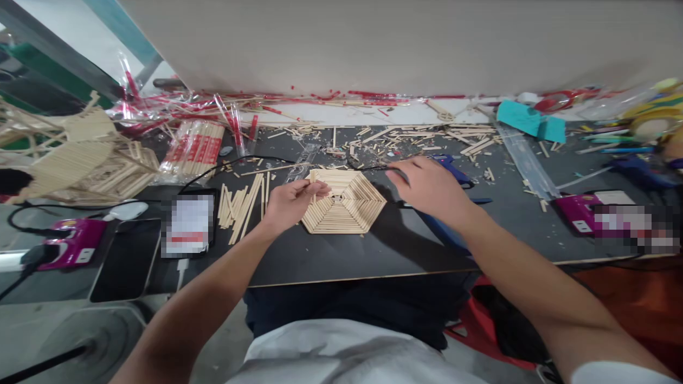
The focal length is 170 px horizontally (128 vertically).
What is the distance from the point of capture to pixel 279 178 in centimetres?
36.0

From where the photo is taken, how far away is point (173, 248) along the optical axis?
24.2 centimetres

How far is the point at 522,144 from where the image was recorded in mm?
481

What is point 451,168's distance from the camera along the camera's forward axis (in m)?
0.391

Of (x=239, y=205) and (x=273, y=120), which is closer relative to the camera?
(x=239, y=205)

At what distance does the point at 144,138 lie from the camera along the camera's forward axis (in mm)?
367

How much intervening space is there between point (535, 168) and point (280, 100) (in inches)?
26.28

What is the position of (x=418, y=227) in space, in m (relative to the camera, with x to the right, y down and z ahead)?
(0.146, 0.090, 0.346)

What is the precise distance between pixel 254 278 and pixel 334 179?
0.288 m

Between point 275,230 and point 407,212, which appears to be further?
point 407,212

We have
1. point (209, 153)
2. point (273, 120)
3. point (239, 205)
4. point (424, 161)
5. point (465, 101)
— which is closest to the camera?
point (424, 161)

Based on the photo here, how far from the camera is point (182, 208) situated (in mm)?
477

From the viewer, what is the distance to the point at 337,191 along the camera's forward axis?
0.353 m

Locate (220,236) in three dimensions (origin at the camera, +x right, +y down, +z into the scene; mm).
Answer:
(-218, 106, 287)

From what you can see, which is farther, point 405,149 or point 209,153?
point 405,149

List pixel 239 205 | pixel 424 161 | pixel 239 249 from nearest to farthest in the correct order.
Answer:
pixel 239 249 < pixel 424 161 < pixel 239 205

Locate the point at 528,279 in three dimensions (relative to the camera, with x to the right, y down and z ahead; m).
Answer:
(0.229, 0.144, 0.234)

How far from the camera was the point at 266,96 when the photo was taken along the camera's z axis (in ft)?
1.491

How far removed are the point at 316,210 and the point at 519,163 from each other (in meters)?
0.505

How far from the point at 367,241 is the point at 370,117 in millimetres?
423

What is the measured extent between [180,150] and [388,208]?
46.6 centimetres

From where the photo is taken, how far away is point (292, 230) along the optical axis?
0.312 meters

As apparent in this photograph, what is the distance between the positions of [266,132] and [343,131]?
19.6 centimetres
